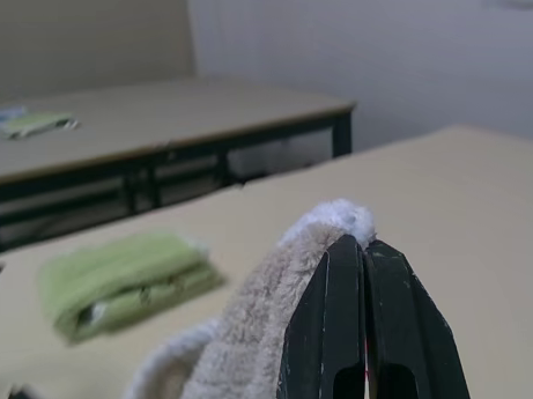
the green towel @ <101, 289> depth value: 45.1 centimeters.
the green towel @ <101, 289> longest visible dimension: 17.0 centimeters.
